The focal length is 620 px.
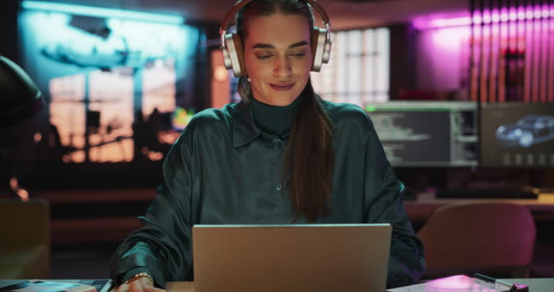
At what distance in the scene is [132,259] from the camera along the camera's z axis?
1.23 m

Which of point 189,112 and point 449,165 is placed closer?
point 449,165

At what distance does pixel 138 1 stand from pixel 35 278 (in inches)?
244

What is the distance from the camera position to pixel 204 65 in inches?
413

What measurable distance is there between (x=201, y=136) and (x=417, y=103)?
8.14 ft

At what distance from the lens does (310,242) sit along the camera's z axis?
90cm

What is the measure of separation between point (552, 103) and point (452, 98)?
138 centimetres

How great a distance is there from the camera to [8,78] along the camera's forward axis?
112cm

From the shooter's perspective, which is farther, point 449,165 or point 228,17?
point 449,165

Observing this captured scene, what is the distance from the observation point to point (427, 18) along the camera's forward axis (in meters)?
9.80

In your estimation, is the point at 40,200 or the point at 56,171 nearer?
the point at 40,200

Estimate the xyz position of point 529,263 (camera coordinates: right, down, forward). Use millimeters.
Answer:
(1059, 492, 2569)

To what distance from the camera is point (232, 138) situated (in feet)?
4.90

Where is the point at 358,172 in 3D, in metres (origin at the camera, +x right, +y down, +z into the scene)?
(0.20, 0.06, 1.52)

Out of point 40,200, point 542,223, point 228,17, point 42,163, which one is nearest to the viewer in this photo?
point 228,17

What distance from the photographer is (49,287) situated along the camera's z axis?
1174mm

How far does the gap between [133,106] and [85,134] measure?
2.94 ft

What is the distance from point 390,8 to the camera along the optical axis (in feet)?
29.8

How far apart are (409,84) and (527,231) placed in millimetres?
8099

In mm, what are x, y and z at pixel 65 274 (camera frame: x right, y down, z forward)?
(-1607, 978, 4737)

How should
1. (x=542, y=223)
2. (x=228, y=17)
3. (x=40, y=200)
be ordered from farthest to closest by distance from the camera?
(x=542, y=223)
(x=40, y=200)
(x=228, y=17)

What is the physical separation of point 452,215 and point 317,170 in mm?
1162

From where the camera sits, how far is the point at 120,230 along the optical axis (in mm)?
5936
